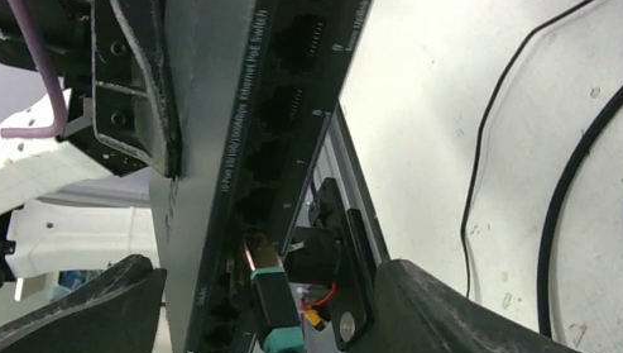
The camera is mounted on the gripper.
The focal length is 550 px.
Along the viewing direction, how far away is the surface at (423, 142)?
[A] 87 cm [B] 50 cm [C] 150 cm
[B]
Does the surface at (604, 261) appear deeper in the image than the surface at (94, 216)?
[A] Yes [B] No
[B]
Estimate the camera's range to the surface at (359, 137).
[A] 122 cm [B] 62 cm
[B]
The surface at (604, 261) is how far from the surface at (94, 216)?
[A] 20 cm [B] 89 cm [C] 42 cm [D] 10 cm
[C]
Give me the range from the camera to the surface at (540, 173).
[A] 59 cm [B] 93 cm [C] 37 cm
[C]
